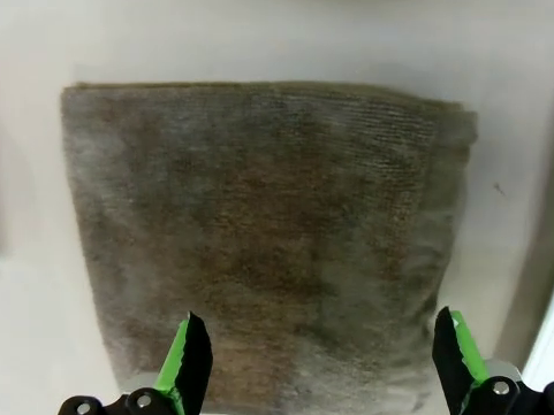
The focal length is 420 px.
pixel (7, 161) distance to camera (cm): 18.1
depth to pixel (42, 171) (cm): 17.9
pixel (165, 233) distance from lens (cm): 17.0
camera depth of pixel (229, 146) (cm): 15.2
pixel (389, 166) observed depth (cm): 14.1
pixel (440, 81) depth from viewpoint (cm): 13.9
